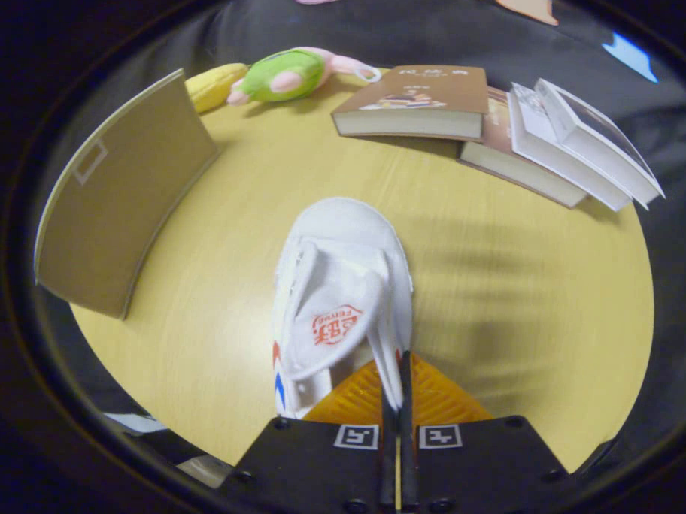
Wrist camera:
Operator: Say which is more distant from the camera: the spot at (270, 250) or the spot at (319, 108).
A. the spot at (270, 250)
B. the spot at (319, 108)
Robot: B.
Operator: Say the depth of the spot at (536, 411).
A. 0.178m
B. 0.125m
Robot: B.
Operator: Depth of the spot at (499, 404) from the viewer?
A. 0.242m
B. 0.137m
Robot: B.
